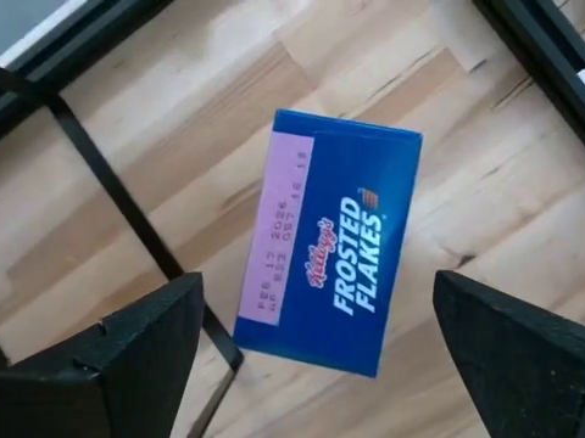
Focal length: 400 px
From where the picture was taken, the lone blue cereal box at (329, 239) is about 11.3 cm away.
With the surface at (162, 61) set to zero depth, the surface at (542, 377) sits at -17.7 cm.
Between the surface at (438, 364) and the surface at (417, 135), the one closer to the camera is the surface at (417, 135).
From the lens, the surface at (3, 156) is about 25.2 cm away.
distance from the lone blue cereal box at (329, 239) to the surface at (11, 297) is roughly 24.3 cm
